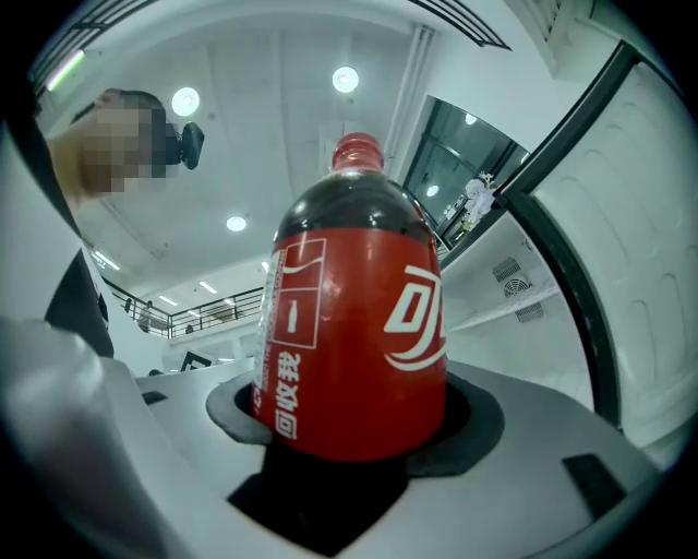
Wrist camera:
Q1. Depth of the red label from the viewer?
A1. 0.05 metres

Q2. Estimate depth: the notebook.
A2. I don't see a notebook.

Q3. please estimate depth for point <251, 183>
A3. 3.89 metres

